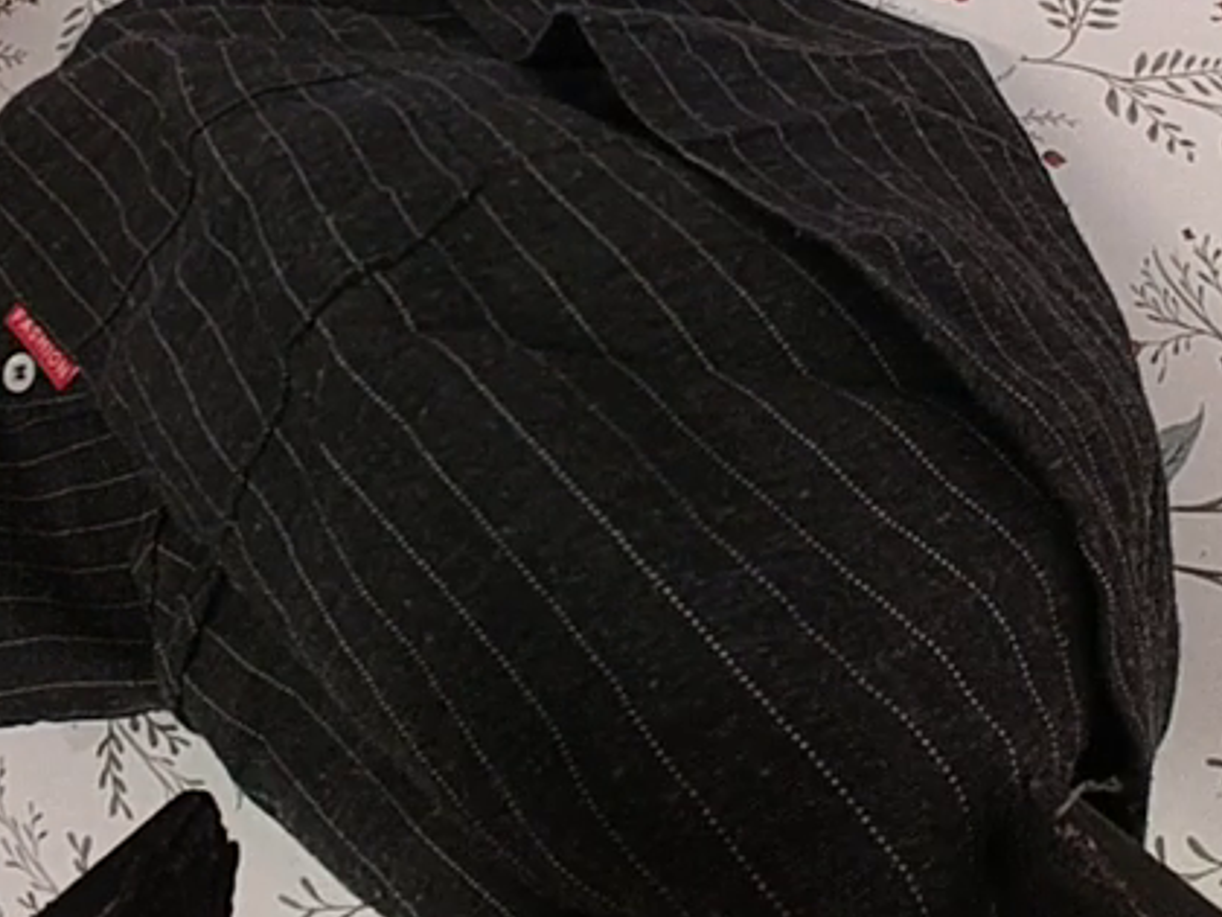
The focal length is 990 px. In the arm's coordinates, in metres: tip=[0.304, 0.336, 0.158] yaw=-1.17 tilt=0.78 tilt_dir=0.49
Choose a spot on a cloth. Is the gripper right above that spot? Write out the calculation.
Cloth: at (580, 423)
Going straight down, the gripper lands at: (629, 816)
Error right in the image ≈ -0.007 m
Error up in the image ≈ 0.054 m
Image right, in the arm's axes = (cos(yaw), sin(yaw)) = (cos(-1.17), sin(-1.17)) = (0.390, -0.921)
Image up, in the arm's axes = (-sin(yaw), cos(yaw)) = (0.921, 0.390)
Move = error right × image right + error up × image up = -0.007 × (0.390, -0.921) + 0.054 × (0.921, 0.390) = (0.047, 0.028) m
New position = tip + move = (0.304, 0.336) + (0.047, 0.028) = (0.351, 0.364) m
Length of the move = √(0.047² + 0.028²) = 0.055 m
Lined up (within 0.02 m)? 0.055 ≥ 0.02, so no
